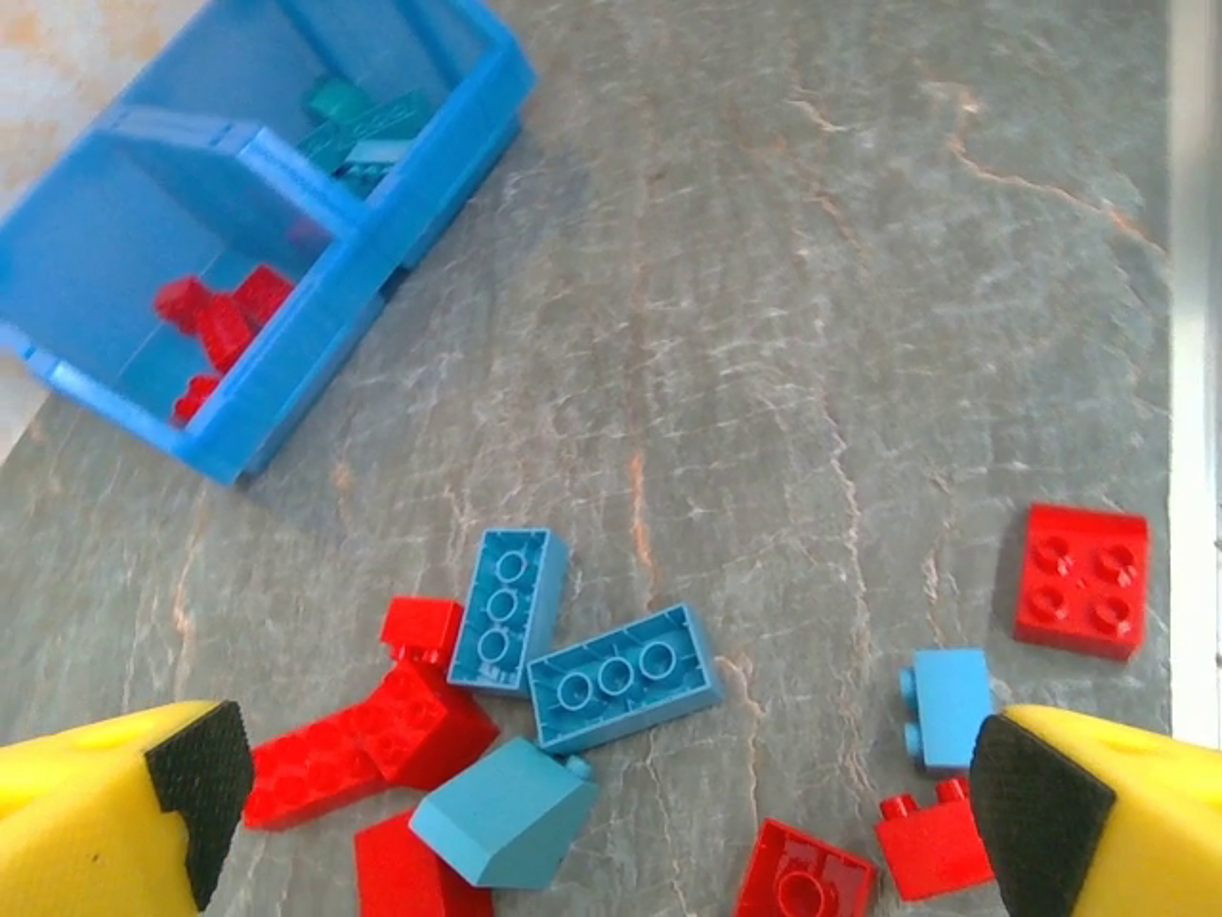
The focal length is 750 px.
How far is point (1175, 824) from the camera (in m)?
0.06
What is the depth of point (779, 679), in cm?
26.0
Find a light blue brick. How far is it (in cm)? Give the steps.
Pixel: (646, 673)
Edge pixels: (536, 711), (710, 650)
Apparent span = √((710 − 536)² + (711 − 650)²) = 184 px
Real span ≈ 6.6 cm
Depth = focal length × real span / apparent span = 750 × 6.6 / 184 = 26.9 cm
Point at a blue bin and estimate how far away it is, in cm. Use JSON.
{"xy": [188, 180], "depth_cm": 46.5}
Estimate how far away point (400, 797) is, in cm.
29.5
